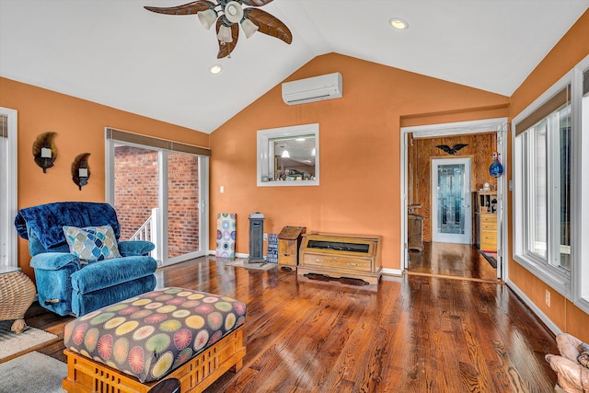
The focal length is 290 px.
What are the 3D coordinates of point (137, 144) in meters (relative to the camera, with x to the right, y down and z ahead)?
(-2.30, -0.76, 4.22)

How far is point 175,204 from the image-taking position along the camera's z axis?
16.6 feet

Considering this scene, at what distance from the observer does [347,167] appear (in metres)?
4.41

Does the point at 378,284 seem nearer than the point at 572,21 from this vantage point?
No

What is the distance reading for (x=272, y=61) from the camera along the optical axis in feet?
14.0

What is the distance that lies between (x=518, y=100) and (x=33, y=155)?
543 cm

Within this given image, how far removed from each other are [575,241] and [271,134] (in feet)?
13.4

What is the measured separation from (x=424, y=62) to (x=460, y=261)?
334 centimetres

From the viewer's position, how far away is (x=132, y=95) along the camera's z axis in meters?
3.87

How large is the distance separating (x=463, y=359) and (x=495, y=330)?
67 cm

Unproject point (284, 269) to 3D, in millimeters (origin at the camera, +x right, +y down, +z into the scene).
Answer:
(-150, 1130, 4473)

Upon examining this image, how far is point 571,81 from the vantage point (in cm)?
205

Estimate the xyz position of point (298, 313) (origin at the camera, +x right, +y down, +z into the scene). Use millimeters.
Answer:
(40, 1140, 2807)

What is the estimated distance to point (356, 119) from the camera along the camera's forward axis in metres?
4.35

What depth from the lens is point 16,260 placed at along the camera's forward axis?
9.99 feet

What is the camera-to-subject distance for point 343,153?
445 cm

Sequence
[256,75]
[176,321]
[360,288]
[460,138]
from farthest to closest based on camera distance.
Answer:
[460,138] → [256,75] → [360,288] → [176,321]

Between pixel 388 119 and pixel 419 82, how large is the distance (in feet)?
1.99

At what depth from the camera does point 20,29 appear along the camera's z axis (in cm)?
254

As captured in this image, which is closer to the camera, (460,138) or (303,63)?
(303,63)

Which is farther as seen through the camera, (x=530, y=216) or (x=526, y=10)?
(x=530, y=216)

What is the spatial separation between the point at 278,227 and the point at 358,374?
3233 mm

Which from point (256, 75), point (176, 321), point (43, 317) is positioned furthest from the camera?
point (256, 75)
